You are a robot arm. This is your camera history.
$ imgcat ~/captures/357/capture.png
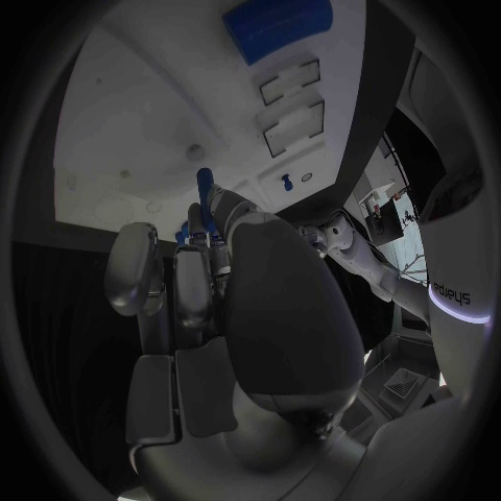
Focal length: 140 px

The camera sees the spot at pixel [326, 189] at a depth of 32.5cm.
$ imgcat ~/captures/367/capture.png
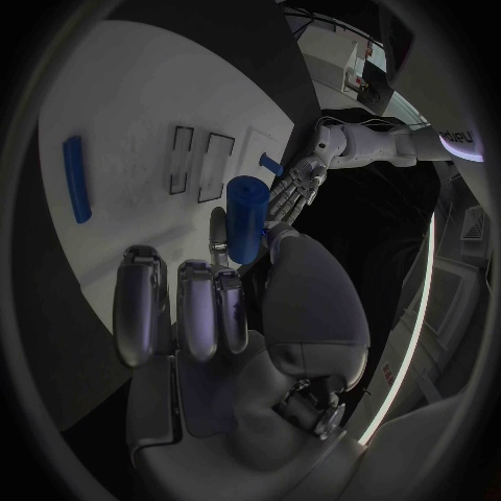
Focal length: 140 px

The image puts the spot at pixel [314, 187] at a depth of 31.5cm.
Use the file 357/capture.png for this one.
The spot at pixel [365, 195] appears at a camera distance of 127.3cm.
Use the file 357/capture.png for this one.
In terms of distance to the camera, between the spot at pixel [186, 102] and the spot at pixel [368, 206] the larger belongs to the spot at pixel [368, 206].
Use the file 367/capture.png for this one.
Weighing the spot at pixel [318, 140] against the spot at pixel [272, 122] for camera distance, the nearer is the spot at pixel [272, 122].
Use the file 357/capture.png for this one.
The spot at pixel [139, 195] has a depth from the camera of 13.4cm.
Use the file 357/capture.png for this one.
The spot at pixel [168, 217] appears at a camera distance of 21.1cm.
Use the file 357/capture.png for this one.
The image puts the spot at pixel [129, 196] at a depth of 13.7cm.
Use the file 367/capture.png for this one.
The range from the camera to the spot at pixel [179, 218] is 17.0cm.
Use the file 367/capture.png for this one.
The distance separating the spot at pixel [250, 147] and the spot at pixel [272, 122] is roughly 6.5cm.
